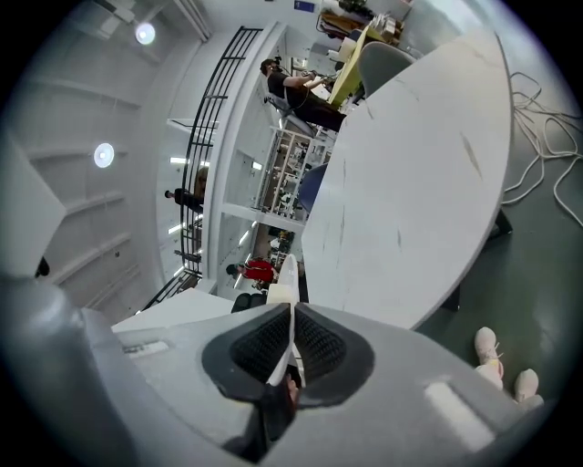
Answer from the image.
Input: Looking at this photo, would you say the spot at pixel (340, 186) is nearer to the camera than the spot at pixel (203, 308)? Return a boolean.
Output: True
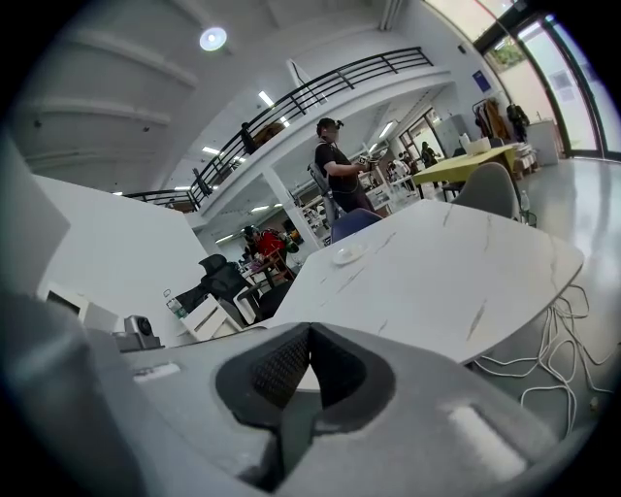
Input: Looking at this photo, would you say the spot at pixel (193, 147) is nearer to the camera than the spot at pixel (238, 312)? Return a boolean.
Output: False
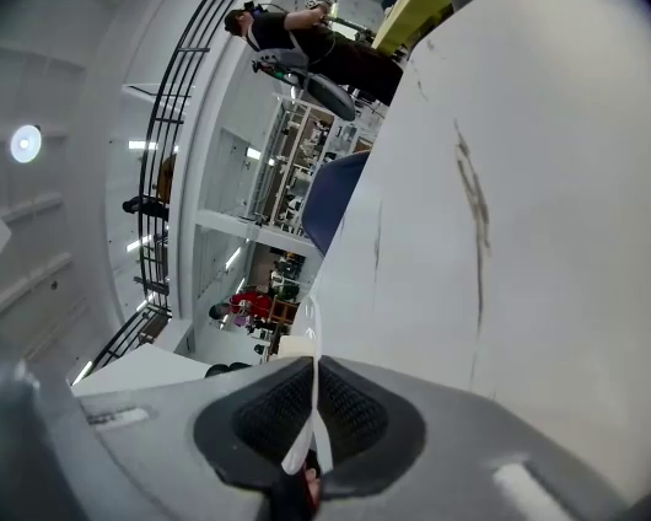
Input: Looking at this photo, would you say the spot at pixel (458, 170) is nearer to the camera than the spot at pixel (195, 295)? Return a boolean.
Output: True
